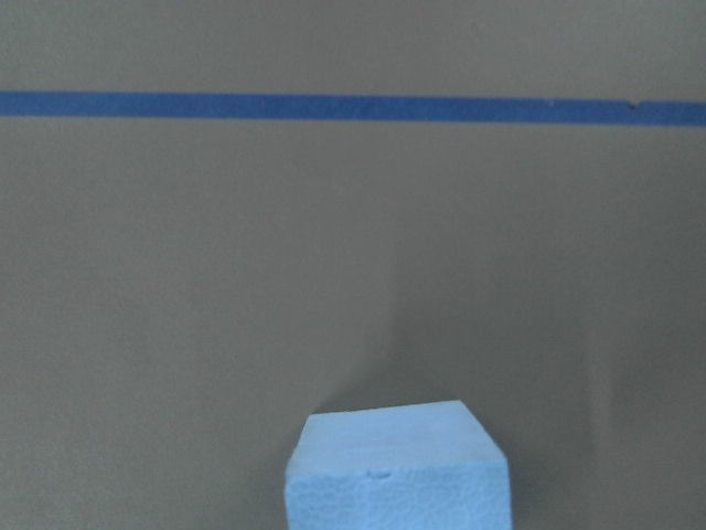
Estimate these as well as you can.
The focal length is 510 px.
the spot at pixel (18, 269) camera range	203 millimetres
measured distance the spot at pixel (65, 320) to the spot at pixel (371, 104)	148 millimetres
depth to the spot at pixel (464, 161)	202 millimetres
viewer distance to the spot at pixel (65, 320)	203 millimetres
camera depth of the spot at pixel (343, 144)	203 millimetres
